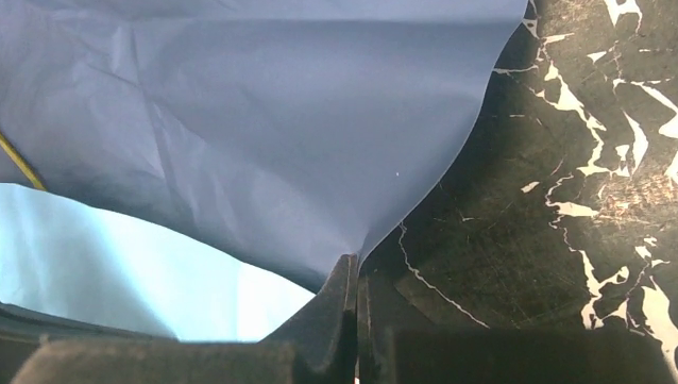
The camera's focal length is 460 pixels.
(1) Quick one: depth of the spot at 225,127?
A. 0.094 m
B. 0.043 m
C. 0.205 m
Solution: C
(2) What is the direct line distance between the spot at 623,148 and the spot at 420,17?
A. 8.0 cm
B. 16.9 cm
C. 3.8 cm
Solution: A
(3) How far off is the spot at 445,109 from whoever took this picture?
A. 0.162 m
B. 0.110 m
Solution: A
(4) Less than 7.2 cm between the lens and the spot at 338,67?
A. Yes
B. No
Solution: B
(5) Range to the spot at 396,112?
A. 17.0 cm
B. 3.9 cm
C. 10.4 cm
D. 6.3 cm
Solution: A
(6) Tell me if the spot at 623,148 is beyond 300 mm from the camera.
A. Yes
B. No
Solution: B
